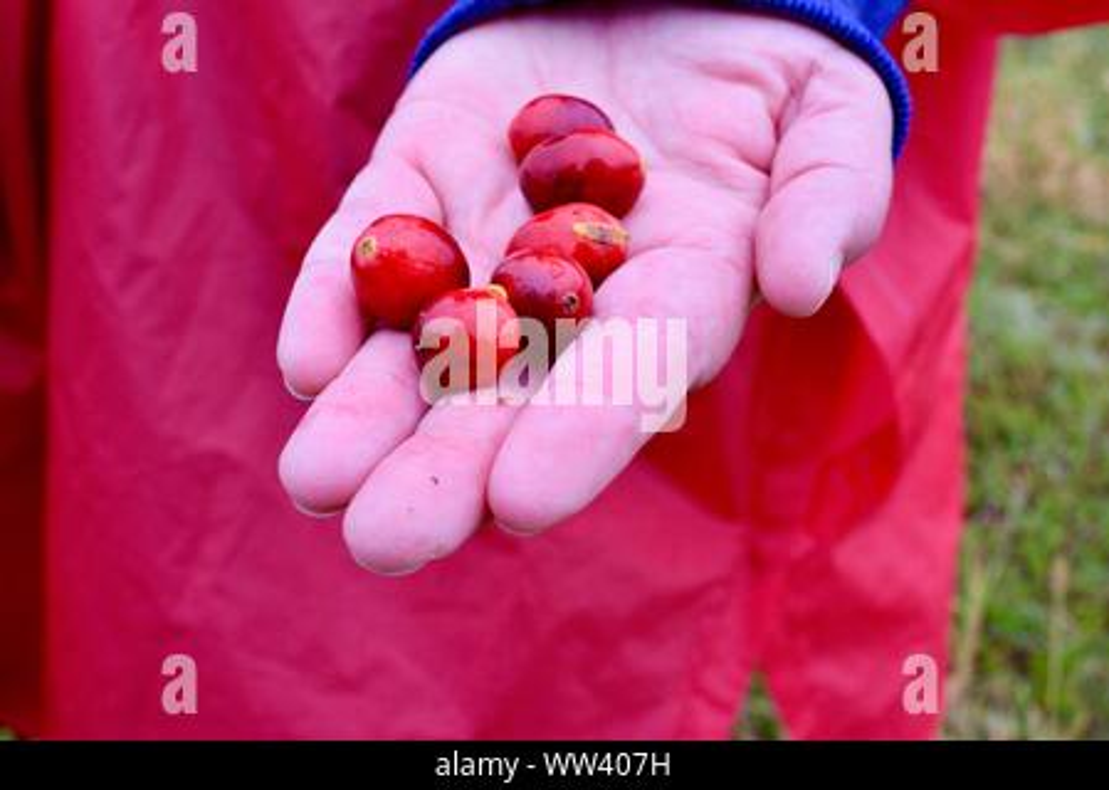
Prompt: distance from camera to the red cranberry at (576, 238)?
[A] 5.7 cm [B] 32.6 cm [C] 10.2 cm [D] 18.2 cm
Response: [B] 32.6 cm

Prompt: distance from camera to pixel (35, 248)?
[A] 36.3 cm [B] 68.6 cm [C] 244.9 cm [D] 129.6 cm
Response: [A] 36.3 cm

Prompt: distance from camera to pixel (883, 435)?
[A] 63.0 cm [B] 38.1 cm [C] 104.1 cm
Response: [B] 38.1 cm

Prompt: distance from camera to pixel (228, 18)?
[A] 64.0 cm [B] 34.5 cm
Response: [B] 34.5 cm

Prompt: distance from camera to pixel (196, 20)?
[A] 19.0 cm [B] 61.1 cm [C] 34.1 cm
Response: [C] 34.1 cm

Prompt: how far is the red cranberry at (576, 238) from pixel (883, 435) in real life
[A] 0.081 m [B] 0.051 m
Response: [A] 0.081 m

